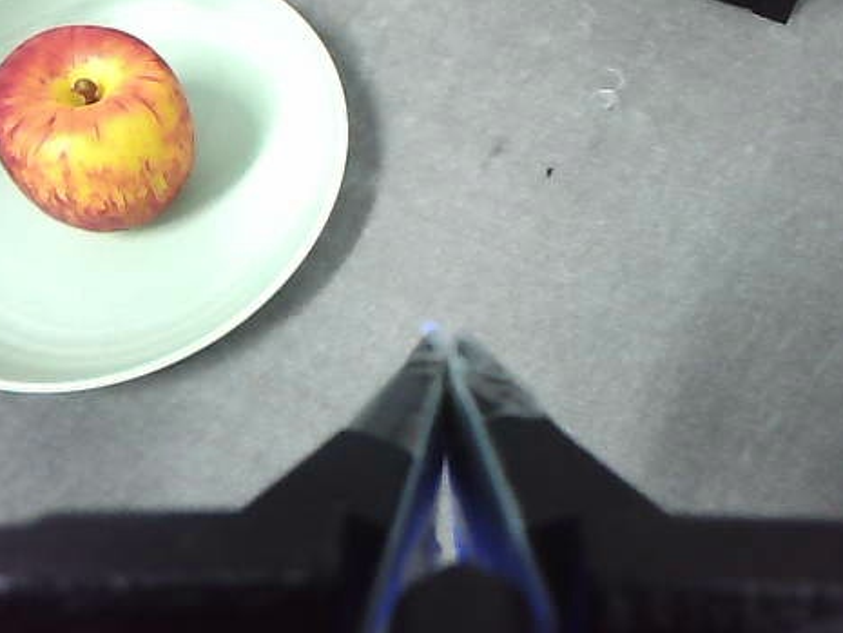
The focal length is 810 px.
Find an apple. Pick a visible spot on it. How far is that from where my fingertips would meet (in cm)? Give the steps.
Where the fingertips would meet: pixel (446, 354), depth ≈ 13.4 cm
Apple: pixel (93, 126), depth ≈ 28.3 cm
Forward = object depth − fingertip depth = 28.3 − 13.4 = 14.9 cm
Right of the fingertips ≈ -12.2 cm
Down from the fingertips ≈ -5.0 cm
Distance = √(forward² + right² + down²) = √(14.9² + (-12.2)² + (-5.0)²) = 19.9 cm
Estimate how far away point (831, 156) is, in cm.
34.8
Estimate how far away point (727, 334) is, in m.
0.32
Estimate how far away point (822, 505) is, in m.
0.29
